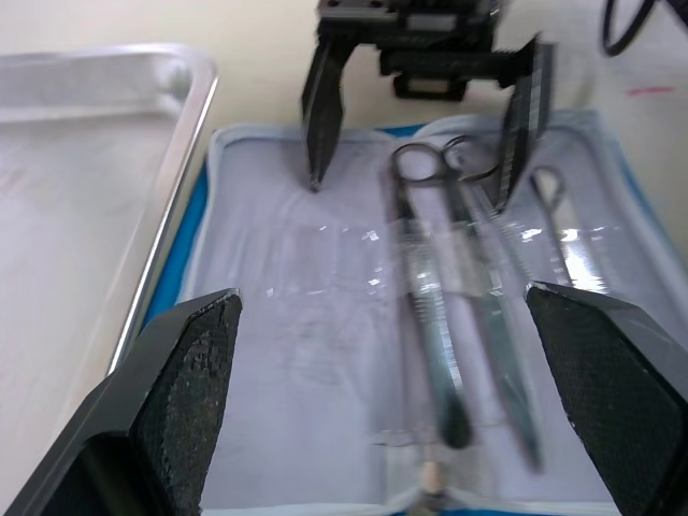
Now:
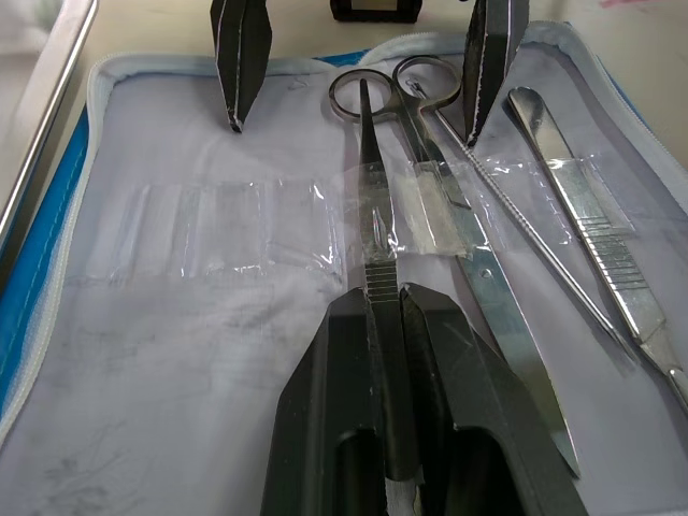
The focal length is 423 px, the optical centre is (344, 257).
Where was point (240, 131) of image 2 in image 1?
[318, 191]
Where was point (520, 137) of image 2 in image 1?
[539, 208]
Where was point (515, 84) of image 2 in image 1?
[541, 163]
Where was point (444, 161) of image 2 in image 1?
[474, 223]
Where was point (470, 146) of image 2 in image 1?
[497, 212]
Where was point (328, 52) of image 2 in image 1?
[389, 123]
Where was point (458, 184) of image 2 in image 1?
[482, 242]
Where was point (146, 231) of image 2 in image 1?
[246, 261]
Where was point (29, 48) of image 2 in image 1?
[162, 110]
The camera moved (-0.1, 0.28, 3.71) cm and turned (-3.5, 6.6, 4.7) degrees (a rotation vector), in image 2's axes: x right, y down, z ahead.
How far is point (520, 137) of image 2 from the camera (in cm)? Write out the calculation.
Same point in image 1: (539, 208)
Lens distortion: small
Without the rotation = (539, 208) rotated by (3.5, -6.6, -4.7) degrees = (479, 171)
Parallax in x = 479 - 520 = -41 px
Pixels from centre = 479 - 344 = 135 px
Depth = (focal length * move right - pixels from centre * move ahead) / parallax = (423 * (-0.1) - 135 * 3.71) / (-41) = (-42.3 - 500.85) / (-41) = -543.15 / (-41) = 13.2 cm
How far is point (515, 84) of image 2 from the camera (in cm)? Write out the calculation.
Same point in image 1: (541, 163)
Lens distortion: small
Without the rotation = (541, 163) rotated by (3.5, -6.6, -4.7) degrees = (478, 127)
Parallax in y = 127 - 84 = 43 px
Pixels from centre = 127 - 257 = -130 px
Depth = (focal length * move down - pixels from centre * move ahead) / parallax = (423 * 0.28 - (-130) * 3.71) / 43 = (118.44 - (-482.3)) / 43 = 600.74 / 43 = 14.0 cm
